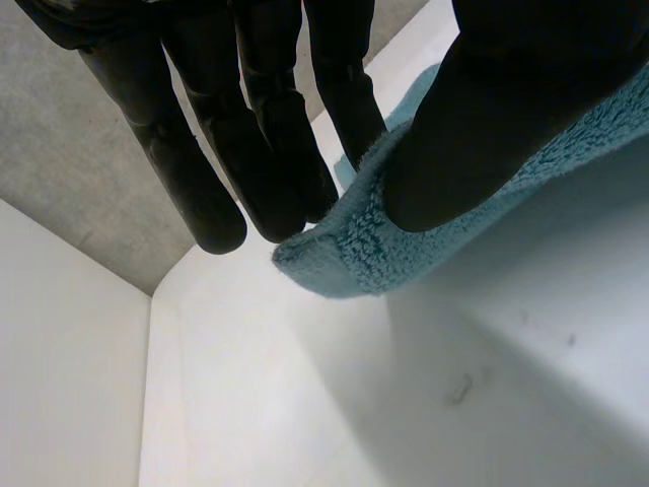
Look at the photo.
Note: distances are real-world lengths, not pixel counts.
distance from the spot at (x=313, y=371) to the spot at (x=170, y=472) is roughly 164 millimetres
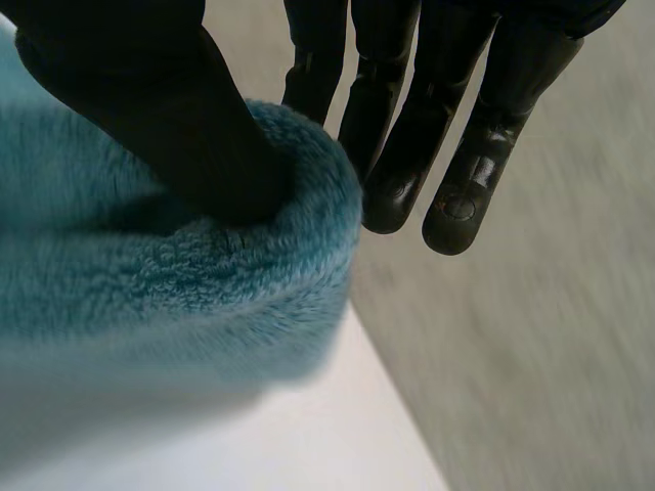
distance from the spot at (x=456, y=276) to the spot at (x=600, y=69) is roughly 330 millimetres
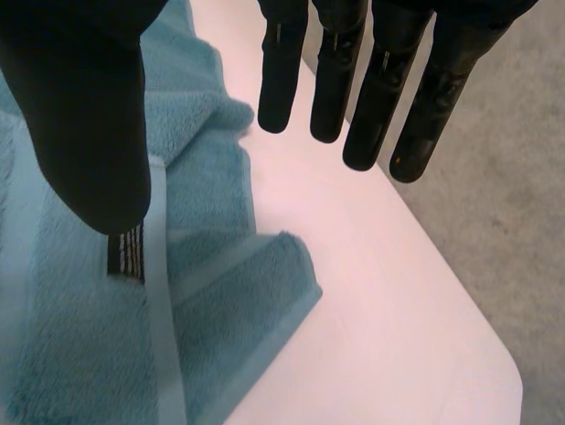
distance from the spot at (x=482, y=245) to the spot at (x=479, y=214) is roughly 53 millimetres
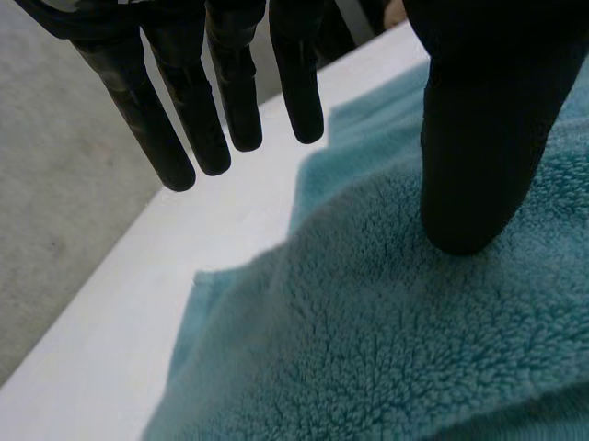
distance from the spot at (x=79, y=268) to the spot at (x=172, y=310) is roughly 313 millimetres
